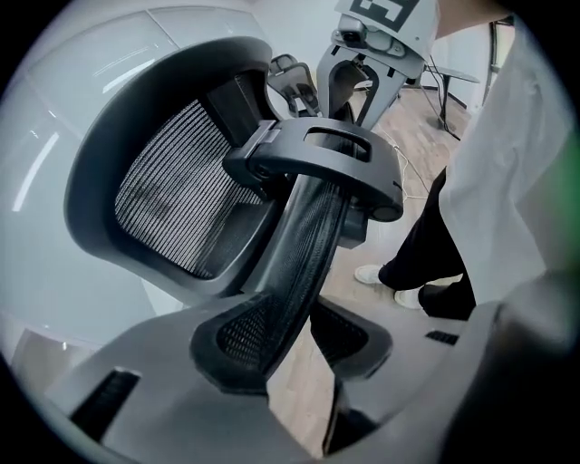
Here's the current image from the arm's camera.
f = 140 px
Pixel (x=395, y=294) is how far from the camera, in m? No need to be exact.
0.62 metres
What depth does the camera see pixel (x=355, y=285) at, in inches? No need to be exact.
29 inches
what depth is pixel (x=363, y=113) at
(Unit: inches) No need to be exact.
5 inches
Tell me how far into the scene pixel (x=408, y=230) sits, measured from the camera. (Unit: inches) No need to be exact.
29 inches
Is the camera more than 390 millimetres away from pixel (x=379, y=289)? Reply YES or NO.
YES
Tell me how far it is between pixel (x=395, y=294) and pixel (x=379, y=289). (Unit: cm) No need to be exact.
10 centimetres
